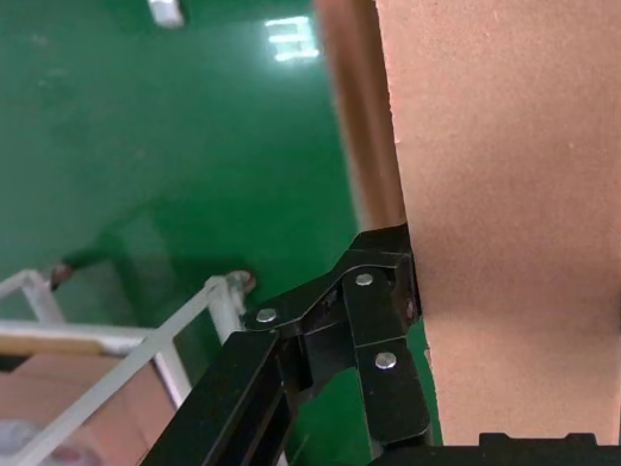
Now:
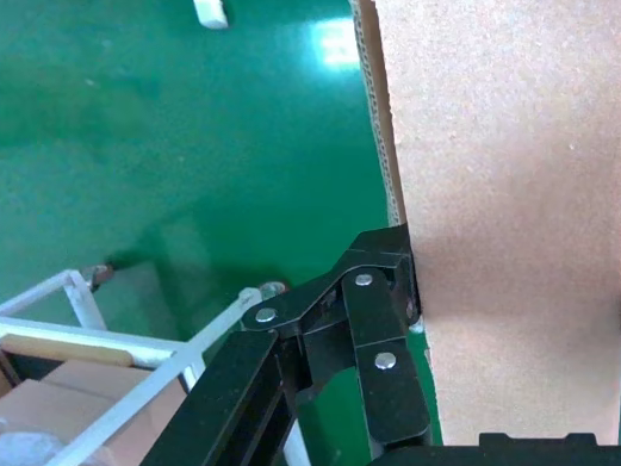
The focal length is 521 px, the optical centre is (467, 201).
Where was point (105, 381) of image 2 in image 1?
[76, 370]
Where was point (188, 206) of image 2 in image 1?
[148, 202]
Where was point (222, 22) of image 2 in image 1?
[178, 21]
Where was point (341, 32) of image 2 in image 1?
[296, 29]
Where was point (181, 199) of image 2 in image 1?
[141, 196]
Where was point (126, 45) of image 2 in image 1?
[79, 44]
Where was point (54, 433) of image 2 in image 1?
[29, 419]
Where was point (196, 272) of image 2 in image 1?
[156, 268]
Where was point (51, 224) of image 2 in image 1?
[2, 227]
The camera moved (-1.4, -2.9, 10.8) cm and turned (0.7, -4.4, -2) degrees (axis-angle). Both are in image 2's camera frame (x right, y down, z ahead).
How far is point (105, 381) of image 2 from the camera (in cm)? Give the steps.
Same point in image 1: (76, 370)
Lens distortion: small
Without the rotation = (76, 370) rotated by (-0.7, 4.4, 2) degrees = (129, 356)
Shift in y = 356 − 381 = -25 px
Pixels from centre = 356 − 201 = 155 px
Depth = (focal length × move down − pixels from centre × move ahead) ÷ shift = (521 × (-2.9) − 155 × 10.8) ÷ (-25) = (-1510.9 − 1674) ÷ (-25) = -3184.9 ÷ (-25) = 127.4 cm
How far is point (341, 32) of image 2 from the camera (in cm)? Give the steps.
Same point in image 1: (296, 29)
Lens distortion: small
Without the rotation = (296, 29) rotated by (-0.7, 4.4, 2) degrees = (346, 35)
Shift in x = 346 − 341 = 5 px, too small to triangulate
Estimated depth ≈ 141.9 cm
